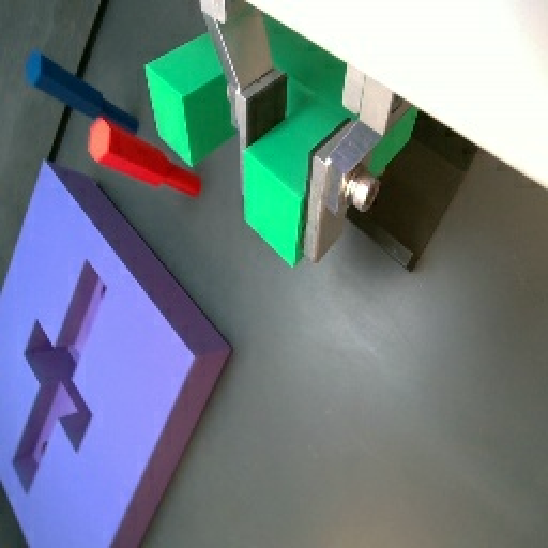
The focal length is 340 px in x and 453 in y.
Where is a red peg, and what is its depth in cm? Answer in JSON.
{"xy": [110, 146], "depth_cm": 22.0}
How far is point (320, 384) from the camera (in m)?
0.254
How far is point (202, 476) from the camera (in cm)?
29.7
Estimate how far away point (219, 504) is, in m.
0.288
